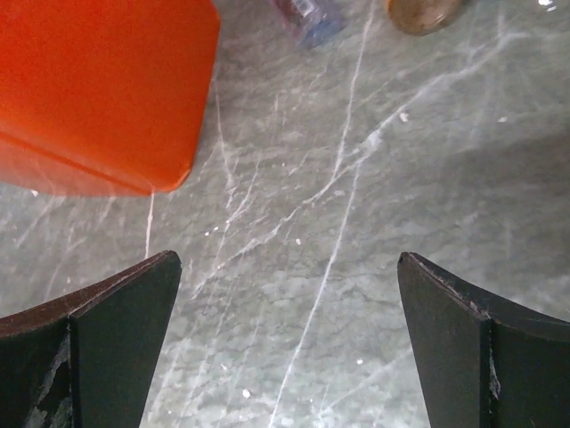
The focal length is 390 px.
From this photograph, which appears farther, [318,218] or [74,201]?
[74,201]

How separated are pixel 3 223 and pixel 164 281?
465 mm

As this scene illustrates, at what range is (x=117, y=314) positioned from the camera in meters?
0.104

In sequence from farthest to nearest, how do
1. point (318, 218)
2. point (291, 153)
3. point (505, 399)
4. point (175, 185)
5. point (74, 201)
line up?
1. point (74, 201)
2. point (175, 185)
3. point (291, 153)
4. point (318, 218)
5. point (505, 399)

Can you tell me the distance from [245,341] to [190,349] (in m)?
0.055

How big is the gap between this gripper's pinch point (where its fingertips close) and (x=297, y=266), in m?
0.181

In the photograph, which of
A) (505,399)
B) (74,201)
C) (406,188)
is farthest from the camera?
(74,201)

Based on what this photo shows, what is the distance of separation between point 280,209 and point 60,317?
26.9 cm

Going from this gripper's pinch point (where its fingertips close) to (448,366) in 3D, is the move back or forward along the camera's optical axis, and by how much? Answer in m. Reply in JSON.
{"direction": "back", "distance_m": 0.053}

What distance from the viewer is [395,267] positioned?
297mm

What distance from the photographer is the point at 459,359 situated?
0.296 ft

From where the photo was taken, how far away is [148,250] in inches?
15.46

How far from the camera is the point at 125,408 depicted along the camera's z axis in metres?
0.109

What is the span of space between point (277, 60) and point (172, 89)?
0.360 ft

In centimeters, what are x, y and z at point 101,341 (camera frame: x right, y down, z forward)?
(-4.5, 3.1, 9.6)

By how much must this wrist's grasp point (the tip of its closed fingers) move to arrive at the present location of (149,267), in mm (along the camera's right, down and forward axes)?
(-45, -1, -24)

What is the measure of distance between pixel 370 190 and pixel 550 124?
145 millimetres

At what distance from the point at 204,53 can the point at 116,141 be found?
0.158 meters

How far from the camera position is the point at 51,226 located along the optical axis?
0.455m

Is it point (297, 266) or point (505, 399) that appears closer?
point (505, 399)

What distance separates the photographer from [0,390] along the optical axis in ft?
0.214

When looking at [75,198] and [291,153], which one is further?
[75,198]

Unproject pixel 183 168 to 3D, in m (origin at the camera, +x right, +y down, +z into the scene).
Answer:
(-0.101, -0.046, 0.390)

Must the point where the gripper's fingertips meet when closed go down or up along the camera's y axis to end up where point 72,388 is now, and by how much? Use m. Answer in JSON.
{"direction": "down", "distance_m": 0.020}

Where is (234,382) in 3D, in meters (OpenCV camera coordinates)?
(-0.041, 0.140, 0.322)

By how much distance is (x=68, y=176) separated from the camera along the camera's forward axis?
1.187 feet

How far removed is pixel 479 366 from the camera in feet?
0.260
